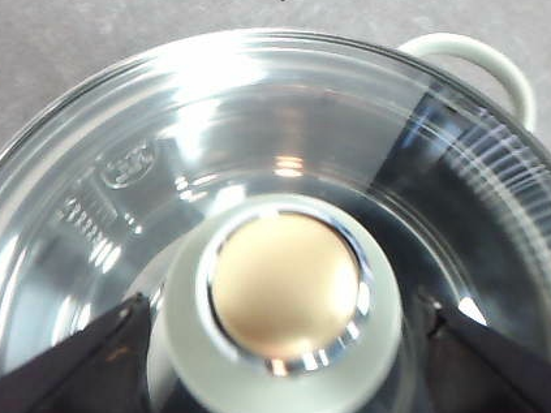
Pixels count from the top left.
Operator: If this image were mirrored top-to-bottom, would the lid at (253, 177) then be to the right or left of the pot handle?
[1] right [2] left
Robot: [2]
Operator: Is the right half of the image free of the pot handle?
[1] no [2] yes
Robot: [1]
